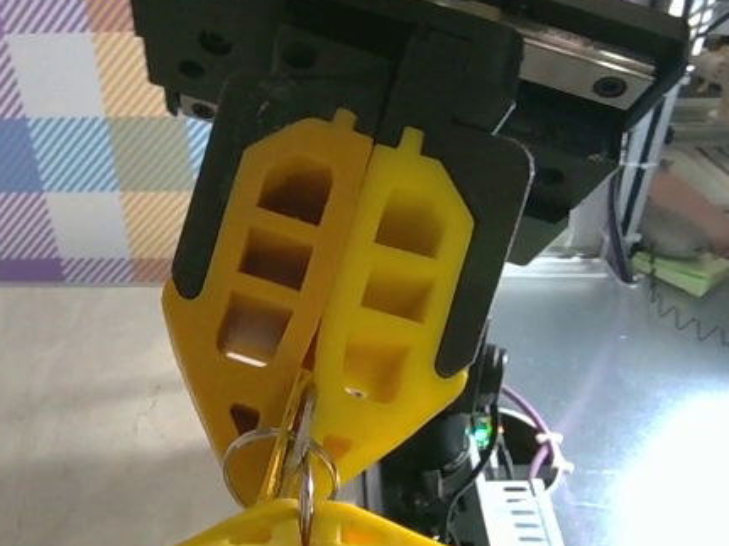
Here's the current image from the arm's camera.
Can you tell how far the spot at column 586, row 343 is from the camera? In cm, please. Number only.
65.7
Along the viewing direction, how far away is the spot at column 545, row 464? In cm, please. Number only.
52.5
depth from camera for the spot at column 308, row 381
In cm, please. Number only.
10.3
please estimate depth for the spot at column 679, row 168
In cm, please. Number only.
103.1
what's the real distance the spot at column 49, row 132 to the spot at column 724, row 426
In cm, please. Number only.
71.0
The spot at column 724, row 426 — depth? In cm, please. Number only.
57.1
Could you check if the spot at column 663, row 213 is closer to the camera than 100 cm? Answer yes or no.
yes
